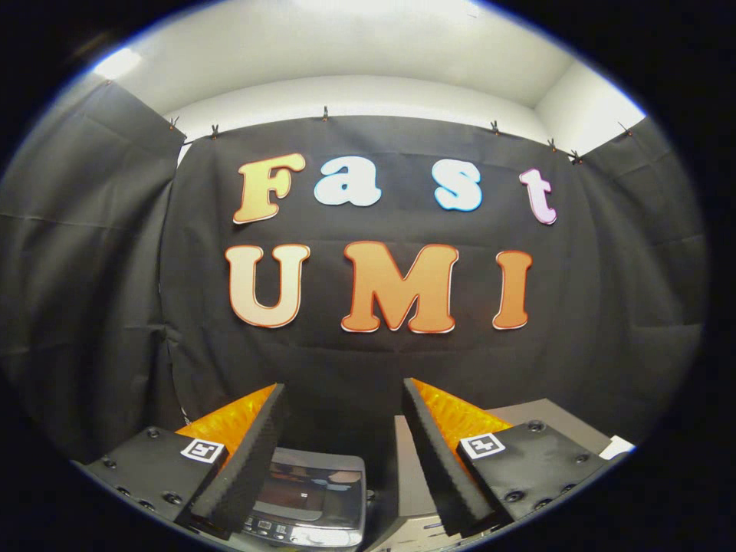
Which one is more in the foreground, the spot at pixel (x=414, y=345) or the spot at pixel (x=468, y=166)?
spot at pixel (x=414, y=345)
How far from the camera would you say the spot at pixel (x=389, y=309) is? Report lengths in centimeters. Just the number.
76
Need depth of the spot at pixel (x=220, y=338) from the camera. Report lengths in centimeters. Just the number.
79
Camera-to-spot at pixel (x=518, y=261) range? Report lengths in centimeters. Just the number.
80
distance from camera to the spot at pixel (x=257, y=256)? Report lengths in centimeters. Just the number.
81
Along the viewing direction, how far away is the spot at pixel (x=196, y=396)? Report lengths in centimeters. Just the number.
74
